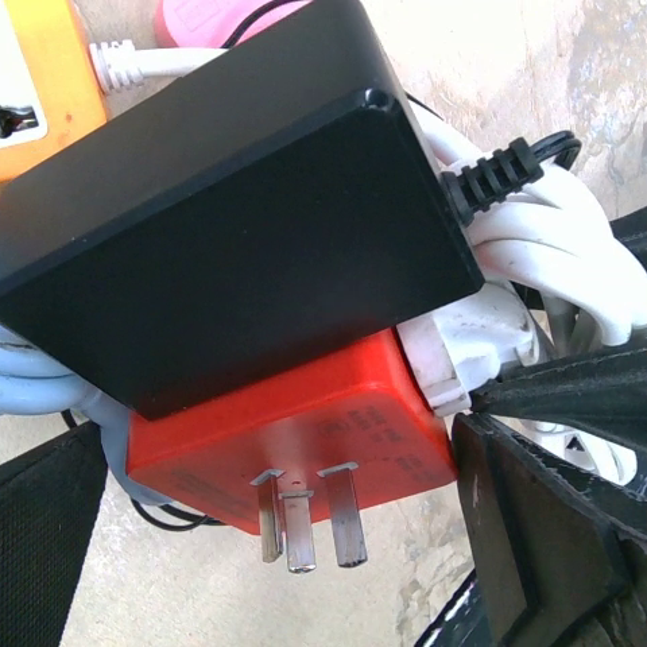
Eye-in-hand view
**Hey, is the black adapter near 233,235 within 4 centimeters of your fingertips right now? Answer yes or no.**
No.

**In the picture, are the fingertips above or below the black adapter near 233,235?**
Below.

